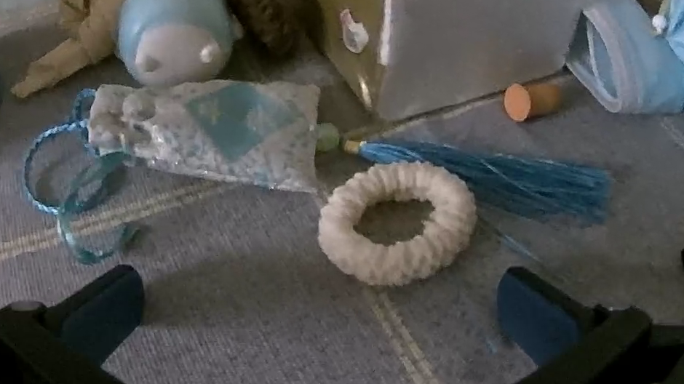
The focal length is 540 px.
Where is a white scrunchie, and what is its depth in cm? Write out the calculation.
Position in the image: (434, 247)
Opposite edges: (319, 224), (474, 224)
Size in pixels = 474 - 319 = 155 px
Physical size ≈ 4.6 cm
Depth = focal length · physical size / size in pixels = 540 · 4.6 / 155 = 16.0 cm
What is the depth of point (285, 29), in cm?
20.1
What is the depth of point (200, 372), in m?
0.13
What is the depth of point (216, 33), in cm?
19.2
